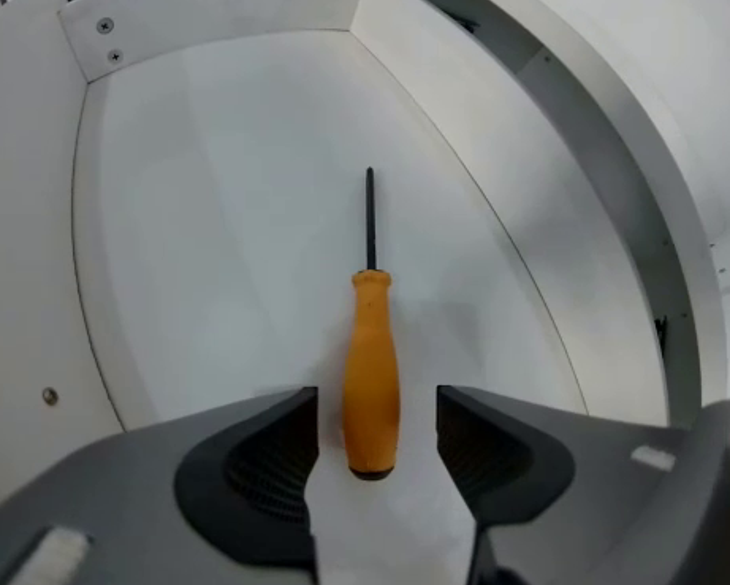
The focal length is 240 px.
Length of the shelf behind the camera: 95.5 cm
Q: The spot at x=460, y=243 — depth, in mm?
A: Approx. 159 millimetres.
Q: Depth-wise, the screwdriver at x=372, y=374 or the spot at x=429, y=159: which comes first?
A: The screwdriver at x=372, y=374.
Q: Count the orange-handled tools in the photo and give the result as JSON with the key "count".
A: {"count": 1}
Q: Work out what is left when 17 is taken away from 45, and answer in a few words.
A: 28 is left
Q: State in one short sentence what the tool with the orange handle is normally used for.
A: It is normally used for turning screws.
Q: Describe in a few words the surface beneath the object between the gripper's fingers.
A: A smooth white panel
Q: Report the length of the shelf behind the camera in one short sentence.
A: The shelf behind the camera is 95.5 cm long.
